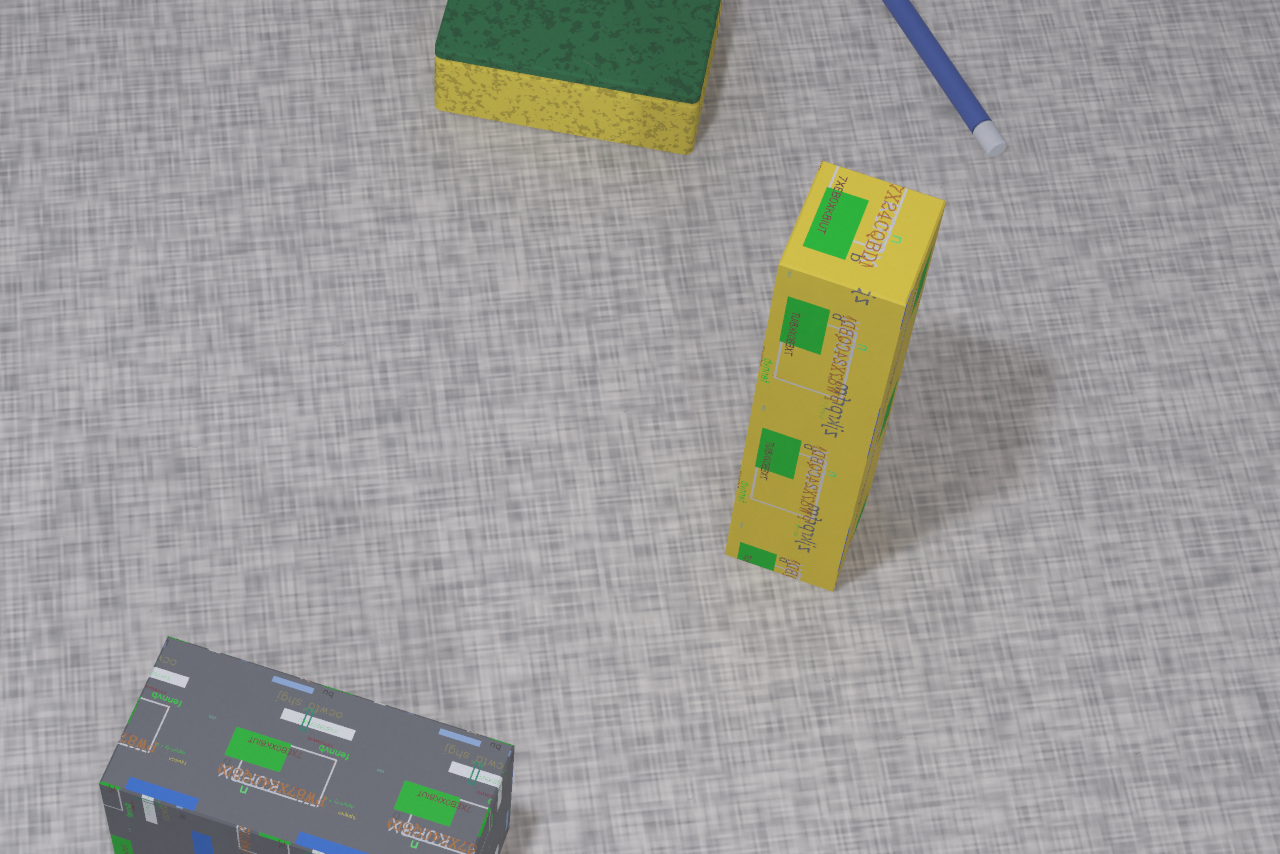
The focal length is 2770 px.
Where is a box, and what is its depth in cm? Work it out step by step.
Position in the image: (830, 371)
Edge pixels: (761, 358), (895, 394)
Apparent size = √((895 - 761)² + (394 - 358)²) = 139 px
True size ≈ 4.9 cm
Distance = focal length · true size / apparent size = 2770 · 4.9 / 139 = 97.6 cm
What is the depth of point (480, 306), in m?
1.124
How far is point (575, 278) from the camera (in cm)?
113.5
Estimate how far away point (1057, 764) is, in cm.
103.0
